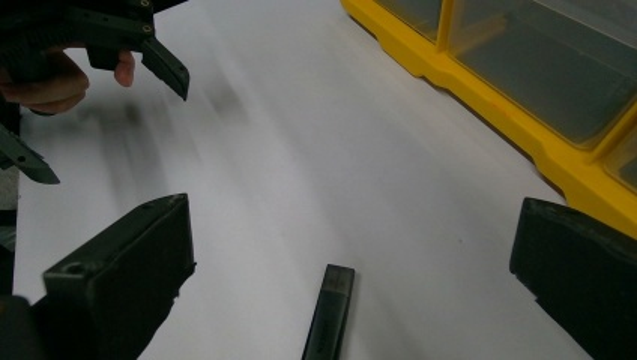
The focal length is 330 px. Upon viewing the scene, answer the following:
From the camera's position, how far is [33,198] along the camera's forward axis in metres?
0.261

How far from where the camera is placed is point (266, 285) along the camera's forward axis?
19.0 cm

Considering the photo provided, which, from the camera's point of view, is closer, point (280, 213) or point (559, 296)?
point (559, 296)

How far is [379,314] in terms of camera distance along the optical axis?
0.171m

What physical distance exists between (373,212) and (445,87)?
12.3cm

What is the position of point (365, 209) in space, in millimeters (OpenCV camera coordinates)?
(30, 19, 207)

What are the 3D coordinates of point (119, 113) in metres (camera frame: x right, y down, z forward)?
(-0.185, -0.062, 0.303)

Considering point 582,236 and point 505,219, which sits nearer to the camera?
point 582,236

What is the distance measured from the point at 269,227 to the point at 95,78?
278 millimetres

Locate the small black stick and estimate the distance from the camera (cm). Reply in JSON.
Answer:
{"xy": [329, 311], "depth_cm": 16.8}

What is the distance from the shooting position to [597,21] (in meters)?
0.134

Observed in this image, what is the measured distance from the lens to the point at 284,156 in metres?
0.243

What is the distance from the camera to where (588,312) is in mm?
69

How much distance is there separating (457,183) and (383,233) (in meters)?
0.058

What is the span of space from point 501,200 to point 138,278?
0.640 feet

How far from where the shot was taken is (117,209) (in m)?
0.241

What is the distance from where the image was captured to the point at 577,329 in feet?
0.236

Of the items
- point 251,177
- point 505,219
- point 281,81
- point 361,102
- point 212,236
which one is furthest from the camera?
point 281,81
